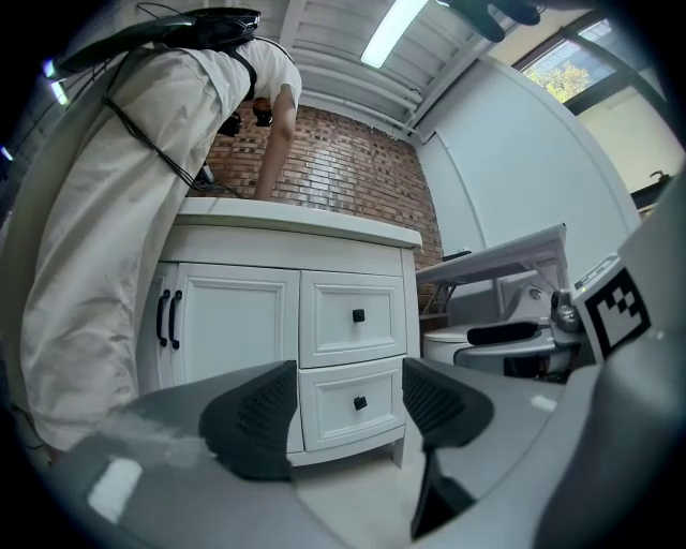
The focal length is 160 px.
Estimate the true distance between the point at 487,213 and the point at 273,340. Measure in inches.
roughly 55.2 inches

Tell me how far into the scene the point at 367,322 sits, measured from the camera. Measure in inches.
roughly 15.7 inches

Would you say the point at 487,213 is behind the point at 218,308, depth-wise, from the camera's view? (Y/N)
Y

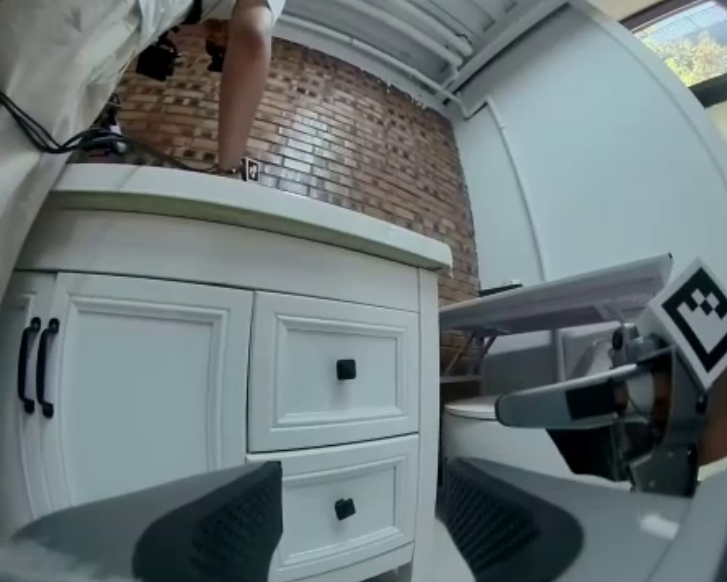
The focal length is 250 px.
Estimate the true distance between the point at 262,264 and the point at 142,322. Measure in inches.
roughly 7.1 inches

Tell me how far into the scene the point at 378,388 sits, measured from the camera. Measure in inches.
roughly 15.0 inches

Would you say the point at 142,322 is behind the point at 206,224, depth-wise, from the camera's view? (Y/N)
N

